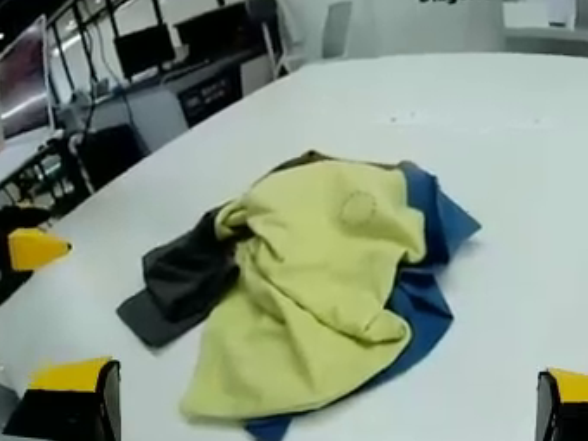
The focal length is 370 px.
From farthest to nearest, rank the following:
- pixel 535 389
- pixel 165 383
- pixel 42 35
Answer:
pixel 42 35 → pixel 165 383 → pixel 535 389

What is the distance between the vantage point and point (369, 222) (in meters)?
0.289

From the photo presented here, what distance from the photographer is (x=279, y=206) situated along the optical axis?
1.006 ft

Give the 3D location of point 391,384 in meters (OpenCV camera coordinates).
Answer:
(0.056, 0.099, 0.197)

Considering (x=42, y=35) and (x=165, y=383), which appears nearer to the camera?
(x=165, y=383)

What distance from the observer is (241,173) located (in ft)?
1.673

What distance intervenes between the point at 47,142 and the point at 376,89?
2.255ft

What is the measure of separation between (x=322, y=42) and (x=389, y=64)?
1.664 metres

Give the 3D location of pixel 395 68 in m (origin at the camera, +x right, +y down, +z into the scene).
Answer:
(0.264, -0.402, 0.878)

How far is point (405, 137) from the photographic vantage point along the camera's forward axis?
484 mm

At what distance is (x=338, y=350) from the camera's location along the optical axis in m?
0.223

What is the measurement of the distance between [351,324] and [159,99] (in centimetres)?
227.2

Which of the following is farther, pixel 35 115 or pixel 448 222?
pixel 35 115

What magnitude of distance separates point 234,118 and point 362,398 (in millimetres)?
707

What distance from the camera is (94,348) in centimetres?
28.0

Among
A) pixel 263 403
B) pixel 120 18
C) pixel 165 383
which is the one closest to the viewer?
pixel 263 403

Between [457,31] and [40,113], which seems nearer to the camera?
[40,113]

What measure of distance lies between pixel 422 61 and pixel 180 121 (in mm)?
1684

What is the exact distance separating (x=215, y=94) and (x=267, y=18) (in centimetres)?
71.9

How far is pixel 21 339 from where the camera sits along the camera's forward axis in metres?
0.307

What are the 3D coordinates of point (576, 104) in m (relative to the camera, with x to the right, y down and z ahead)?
(0.479, -0.194, 0.462)

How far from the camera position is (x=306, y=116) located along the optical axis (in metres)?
0.671

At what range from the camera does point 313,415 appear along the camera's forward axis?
0.193m
